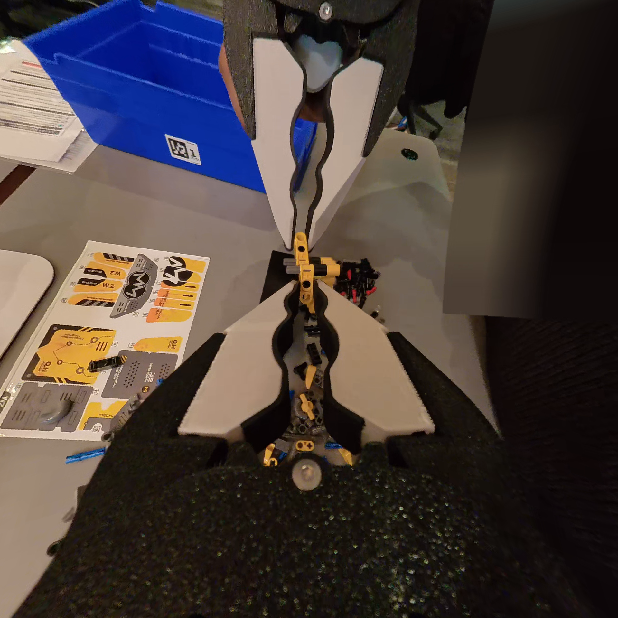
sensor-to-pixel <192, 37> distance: 39 cm
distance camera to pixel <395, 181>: 44 cm
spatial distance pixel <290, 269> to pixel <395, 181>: 38 cm
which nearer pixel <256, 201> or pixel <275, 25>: Pixel <275, 25>
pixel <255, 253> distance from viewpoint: 32 cm
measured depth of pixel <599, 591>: 17 cm
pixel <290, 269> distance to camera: 15 cm
